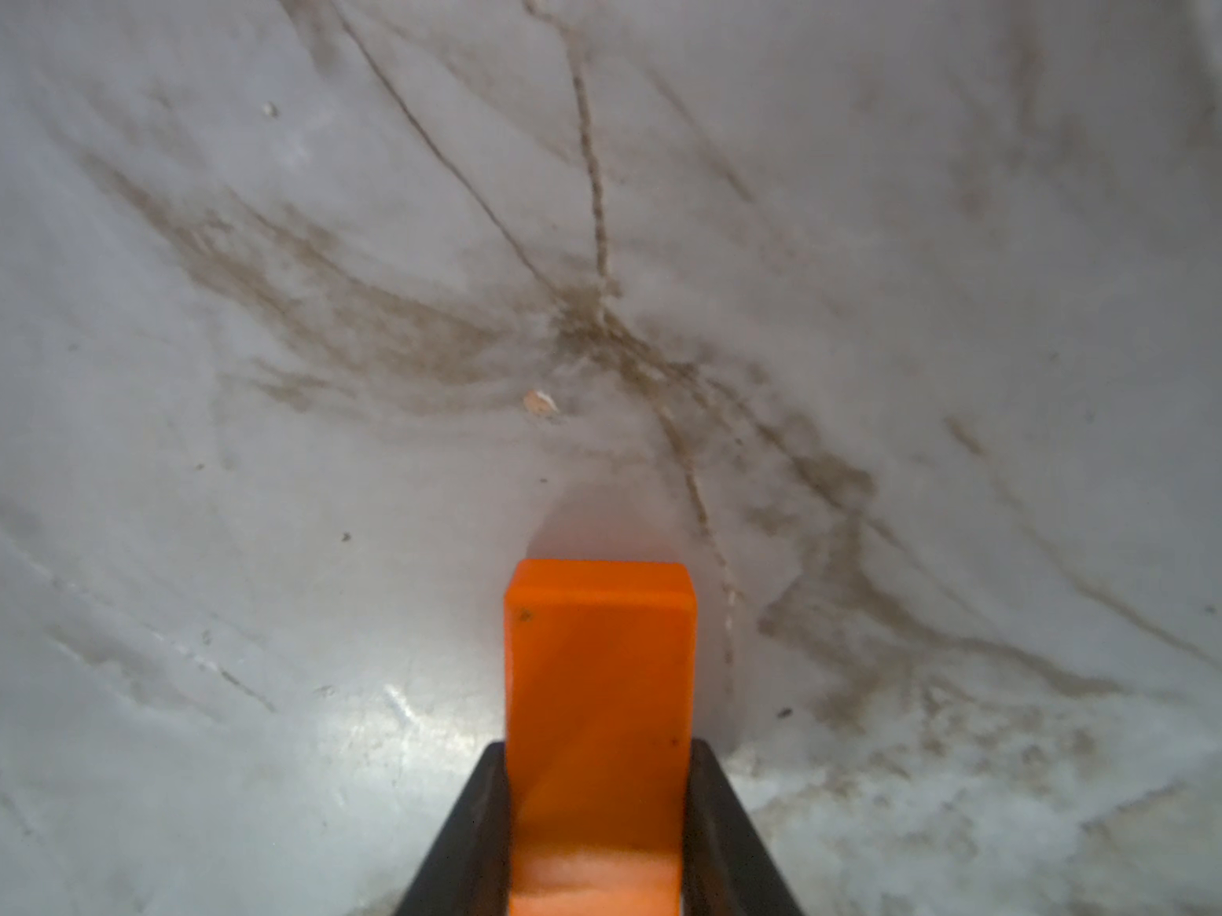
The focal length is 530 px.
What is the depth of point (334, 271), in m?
0.085
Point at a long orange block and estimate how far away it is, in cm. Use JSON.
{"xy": [600, 636], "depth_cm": 7.8}
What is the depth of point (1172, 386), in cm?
8.0
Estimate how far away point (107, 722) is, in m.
0.105
